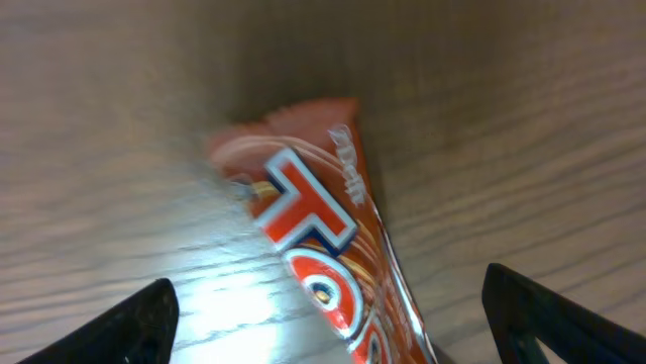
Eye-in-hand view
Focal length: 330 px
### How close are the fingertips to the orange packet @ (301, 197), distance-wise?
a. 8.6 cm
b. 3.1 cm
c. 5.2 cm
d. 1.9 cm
b

